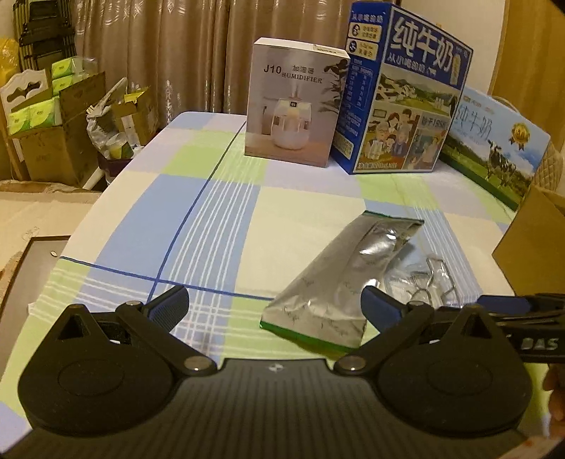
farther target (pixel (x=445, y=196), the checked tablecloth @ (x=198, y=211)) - Pixel (x=445, y=196).
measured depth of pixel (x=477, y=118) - 426 millimeters.
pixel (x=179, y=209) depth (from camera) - 298 millimeters.
